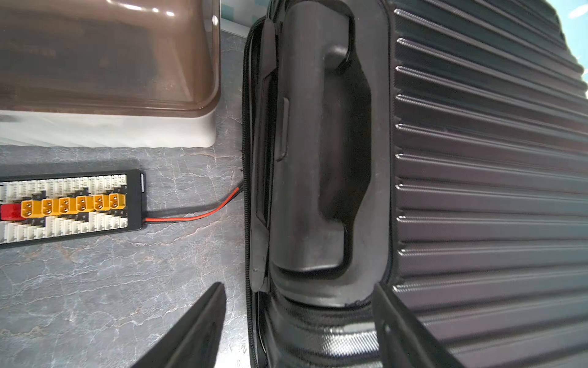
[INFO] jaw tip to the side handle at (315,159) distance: 7.2cm
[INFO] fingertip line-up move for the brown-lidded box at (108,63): 10.5cm to the left and 9.0cm up
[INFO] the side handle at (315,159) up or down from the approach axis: up
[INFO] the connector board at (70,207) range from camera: 21.1cm
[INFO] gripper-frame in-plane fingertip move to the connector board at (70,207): 23.2cm to the left and 3.1cm down
